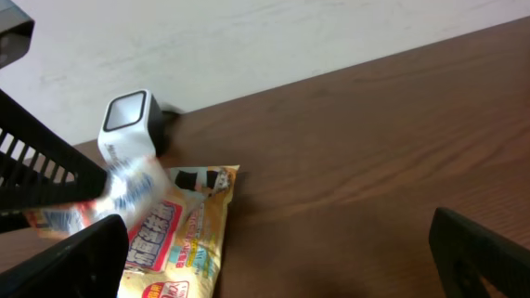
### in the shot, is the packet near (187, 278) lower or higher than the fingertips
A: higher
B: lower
B

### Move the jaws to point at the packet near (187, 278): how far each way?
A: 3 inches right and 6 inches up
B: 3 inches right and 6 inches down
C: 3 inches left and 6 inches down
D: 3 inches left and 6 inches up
C

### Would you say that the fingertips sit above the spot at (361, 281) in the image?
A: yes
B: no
A

